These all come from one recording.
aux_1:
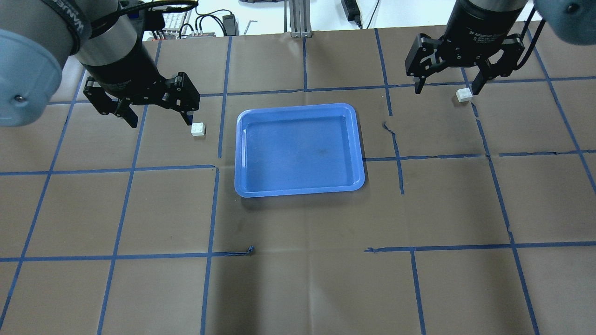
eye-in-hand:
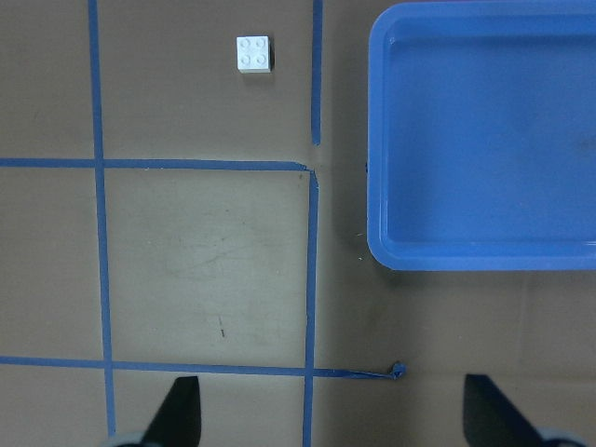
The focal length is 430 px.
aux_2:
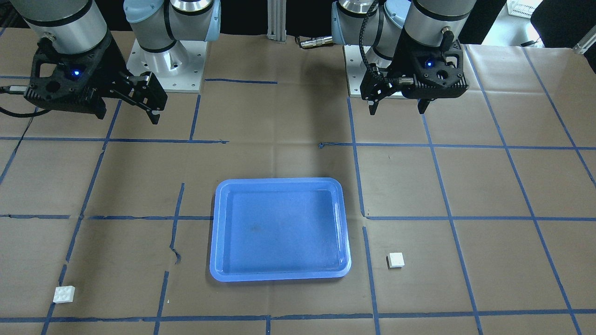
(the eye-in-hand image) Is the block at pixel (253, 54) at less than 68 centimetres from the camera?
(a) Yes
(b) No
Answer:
a
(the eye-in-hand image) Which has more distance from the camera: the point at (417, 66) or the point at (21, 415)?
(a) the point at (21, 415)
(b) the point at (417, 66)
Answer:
a
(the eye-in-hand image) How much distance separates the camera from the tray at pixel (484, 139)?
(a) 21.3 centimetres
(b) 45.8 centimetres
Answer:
b
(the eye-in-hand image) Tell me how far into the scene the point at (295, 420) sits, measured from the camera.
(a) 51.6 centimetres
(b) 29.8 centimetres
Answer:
a
